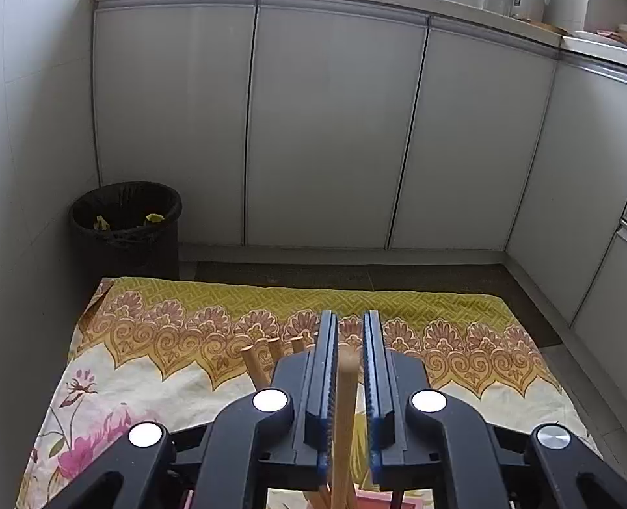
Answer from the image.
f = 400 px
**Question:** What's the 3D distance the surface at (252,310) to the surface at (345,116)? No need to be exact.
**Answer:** 23 inches

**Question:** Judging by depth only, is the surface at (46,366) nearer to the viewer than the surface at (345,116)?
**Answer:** yes

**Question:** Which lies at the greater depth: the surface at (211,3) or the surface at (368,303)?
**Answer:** the surface at (211,3)

